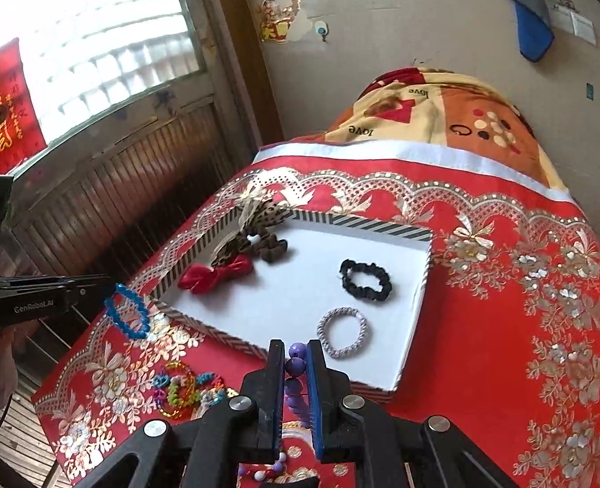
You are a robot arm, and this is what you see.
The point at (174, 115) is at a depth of 23 inches.
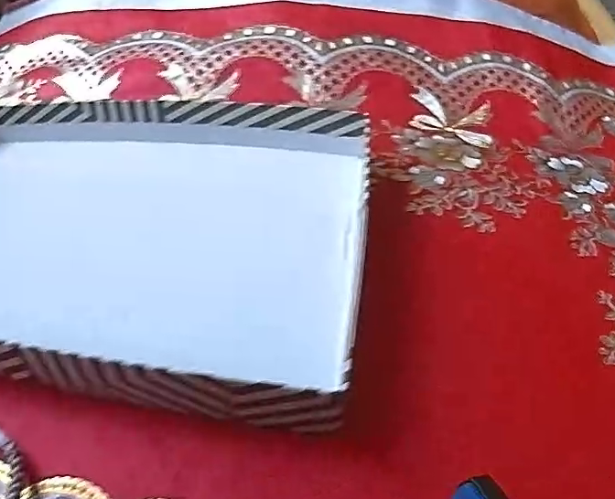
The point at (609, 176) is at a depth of 16 inches.
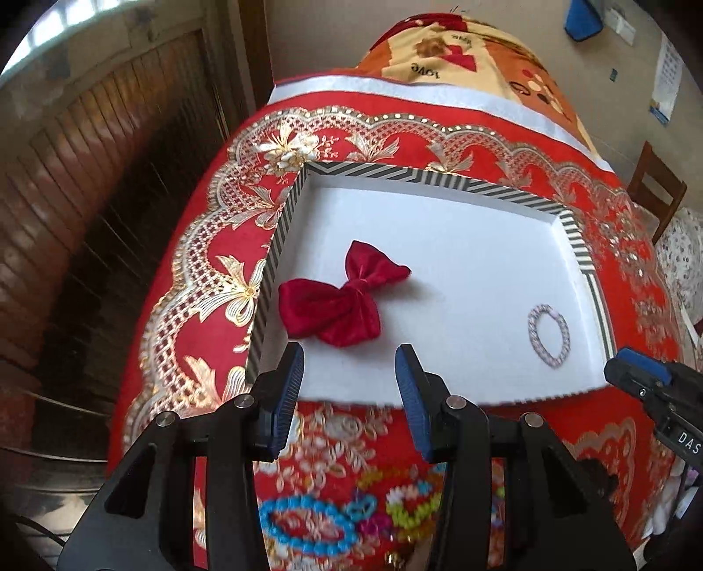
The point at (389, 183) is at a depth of 11 inches.
